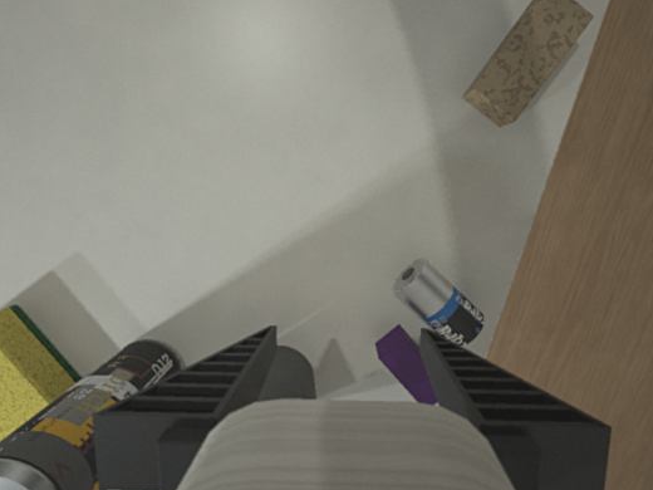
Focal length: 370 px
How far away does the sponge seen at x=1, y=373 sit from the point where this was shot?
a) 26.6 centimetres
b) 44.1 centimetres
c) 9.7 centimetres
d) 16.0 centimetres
a) 26.6 centimetres
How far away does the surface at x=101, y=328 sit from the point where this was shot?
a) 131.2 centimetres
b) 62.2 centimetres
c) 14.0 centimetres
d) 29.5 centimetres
d) 29.5 centimetres
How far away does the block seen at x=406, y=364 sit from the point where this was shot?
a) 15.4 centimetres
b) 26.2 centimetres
b) 26.2 centimetres
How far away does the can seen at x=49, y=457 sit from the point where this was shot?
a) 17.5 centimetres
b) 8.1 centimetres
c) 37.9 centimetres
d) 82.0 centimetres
a) 17.5 centimetres
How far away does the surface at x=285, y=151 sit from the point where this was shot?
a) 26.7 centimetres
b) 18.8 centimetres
a) 26.7 centimetres
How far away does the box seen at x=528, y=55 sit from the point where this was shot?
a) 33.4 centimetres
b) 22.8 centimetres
b) 22.8 centimetres
